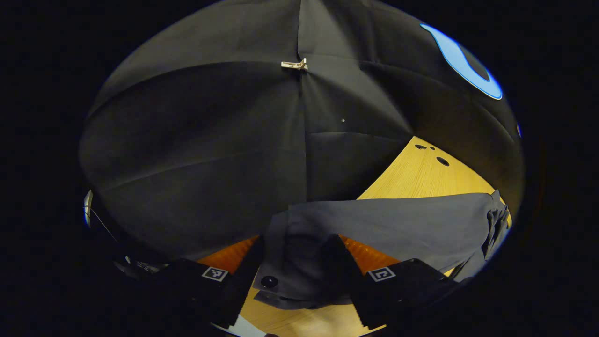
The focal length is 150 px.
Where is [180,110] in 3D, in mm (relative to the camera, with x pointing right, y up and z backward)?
(-319, 187, -279)

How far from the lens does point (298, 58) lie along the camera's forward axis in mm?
399

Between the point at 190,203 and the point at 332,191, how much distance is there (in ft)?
1.979

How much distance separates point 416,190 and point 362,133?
39.9 centimetres

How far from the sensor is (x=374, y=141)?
0.564m

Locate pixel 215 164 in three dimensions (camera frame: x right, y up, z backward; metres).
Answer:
(-0.252, 0.026, -0.408)

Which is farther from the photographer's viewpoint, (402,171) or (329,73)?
(329,73)

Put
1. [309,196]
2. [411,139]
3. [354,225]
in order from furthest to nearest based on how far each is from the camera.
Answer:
[309,196]
[411,139]
[354,225]

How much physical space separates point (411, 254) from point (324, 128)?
0.522 m

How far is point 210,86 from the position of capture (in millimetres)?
299

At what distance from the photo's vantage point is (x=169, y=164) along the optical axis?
12.40 inches

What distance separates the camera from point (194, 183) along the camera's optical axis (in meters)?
0.384

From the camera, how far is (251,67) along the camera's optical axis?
0.333 m

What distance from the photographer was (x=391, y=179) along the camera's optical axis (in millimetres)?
257

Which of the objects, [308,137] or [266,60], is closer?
[266,60]

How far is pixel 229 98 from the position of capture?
35.1 cm

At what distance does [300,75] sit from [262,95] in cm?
17.0

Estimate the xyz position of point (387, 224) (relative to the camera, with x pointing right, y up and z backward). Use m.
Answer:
(0.119, -0.081, -0.165)

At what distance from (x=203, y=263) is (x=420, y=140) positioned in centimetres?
72.9

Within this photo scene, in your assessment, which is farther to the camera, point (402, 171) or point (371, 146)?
point (371, 146)

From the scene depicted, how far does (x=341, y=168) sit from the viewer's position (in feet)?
2.106

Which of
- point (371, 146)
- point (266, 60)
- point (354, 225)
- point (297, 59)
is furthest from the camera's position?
point (371, 146)

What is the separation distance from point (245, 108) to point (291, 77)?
20.3 cm
